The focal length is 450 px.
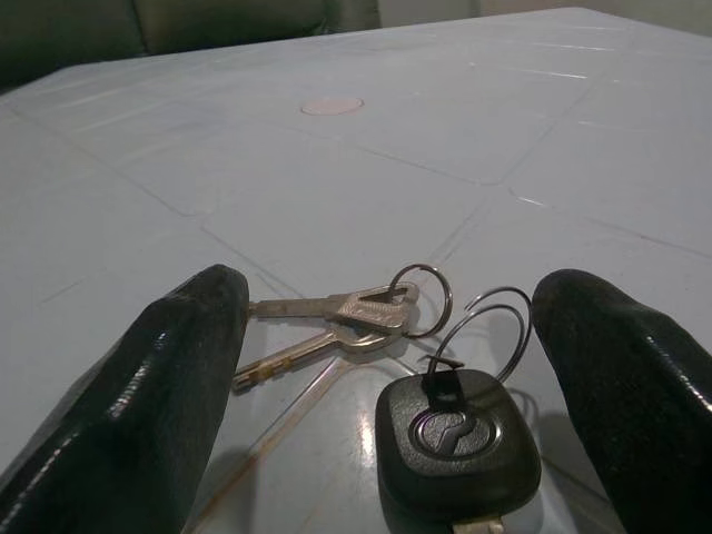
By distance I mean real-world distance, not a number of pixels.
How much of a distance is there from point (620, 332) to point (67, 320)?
0.531ft

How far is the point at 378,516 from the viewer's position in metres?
0.093

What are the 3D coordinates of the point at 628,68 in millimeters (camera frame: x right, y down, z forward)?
(220, -154, 362)

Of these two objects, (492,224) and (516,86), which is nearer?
(492,224)

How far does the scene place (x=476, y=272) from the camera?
156 millimetres

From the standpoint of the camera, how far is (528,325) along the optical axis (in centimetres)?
13.1

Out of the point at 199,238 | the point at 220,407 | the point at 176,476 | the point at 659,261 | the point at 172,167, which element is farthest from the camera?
the point at 172,167

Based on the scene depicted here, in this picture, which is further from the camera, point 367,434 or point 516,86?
point 516,86

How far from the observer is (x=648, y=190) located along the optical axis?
0.192 metres

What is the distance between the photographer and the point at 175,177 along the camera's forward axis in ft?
0.816

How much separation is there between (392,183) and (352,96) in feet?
0.558

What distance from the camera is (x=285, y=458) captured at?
0.347 ft

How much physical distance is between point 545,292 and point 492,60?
387mm

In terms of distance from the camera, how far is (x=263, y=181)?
0.762 feet

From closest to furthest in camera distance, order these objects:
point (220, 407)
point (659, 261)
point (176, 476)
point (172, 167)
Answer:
point (176, 476)
point (220, 407)
point (659, 261)
point (172, 167)

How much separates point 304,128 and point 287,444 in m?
0.235

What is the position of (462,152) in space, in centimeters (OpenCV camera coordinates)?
(5.8, -5.8, 24.2)

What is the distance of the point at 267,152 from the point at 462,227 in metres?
0.138

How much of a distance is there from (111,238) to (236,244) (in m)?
0.059

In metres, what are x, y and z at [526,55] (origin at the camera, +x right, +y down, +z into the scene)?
(0.164, -0.196, 0.430)

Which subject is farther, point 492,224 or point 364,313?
point 492,224

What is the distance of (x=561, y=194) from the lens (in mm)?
197

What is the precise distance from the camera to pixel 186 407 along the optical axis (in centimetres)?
6.8
